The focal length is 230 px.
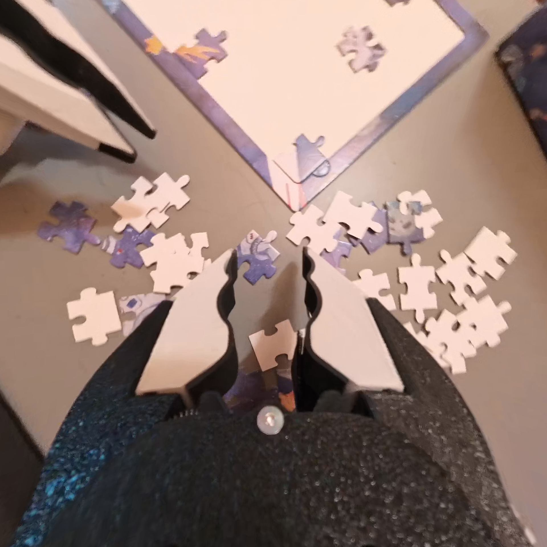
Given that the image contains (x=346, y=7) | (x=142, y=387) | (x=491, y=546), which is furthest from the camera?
(x=346, y=7)

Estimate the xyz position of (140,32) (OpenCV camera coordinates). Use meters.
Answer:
(-0.100, -0.181, 0.172)

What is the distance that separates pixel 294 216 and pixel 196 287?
0.324 ft

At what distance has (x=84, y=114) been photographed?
0.10m

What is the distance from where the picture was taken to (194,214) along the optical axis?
6.63 inches

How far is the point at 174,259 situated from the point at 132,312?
0.05m

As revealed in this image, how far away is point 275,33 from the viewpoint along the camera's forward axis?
0.18 meters

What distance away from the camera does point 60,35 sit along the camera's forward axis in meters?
0.11

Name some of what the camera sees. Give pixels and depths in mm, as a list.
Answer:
- picture-covered puzzle box (526, 74): 175 mm

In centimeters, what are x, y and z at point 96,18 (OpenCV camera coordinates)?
(-13.2, -19.0, 17.1)

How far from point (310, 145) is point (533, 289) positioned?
20.6 cm

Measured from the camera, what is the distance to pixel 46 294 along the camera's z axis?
159 mm

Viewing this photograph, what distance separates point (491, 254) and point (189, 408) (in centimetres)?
22.8

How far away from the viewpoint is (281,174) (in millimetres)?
172

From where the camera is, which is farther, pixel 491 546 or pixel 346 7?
pixel 346 7

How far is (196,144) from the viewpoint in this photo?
0.561 ft

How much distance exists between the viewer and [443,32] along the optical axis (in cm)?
18.5

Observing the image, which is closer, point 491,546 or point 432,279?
point 491,546
